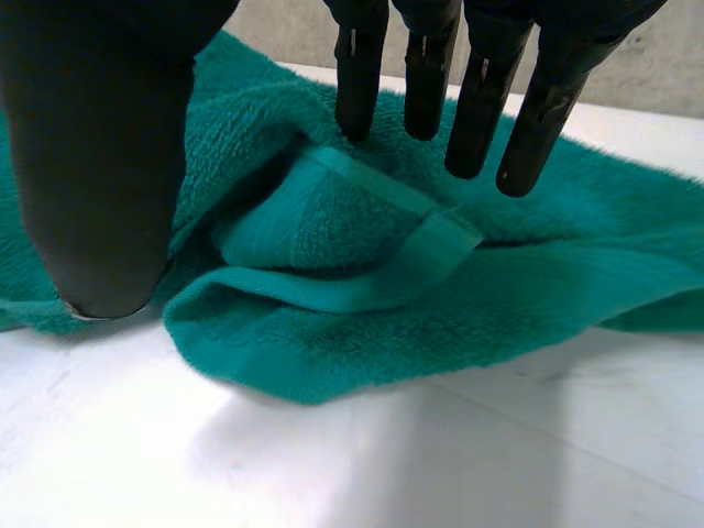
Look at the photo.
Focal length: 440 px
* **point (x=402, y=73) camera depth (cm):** 67.6
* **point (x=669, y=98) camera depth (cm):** 52.0
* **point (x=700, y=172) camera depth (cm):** 37.1
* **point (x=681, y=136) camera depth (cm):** 45.9
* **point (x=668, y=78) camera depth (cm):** 51.1
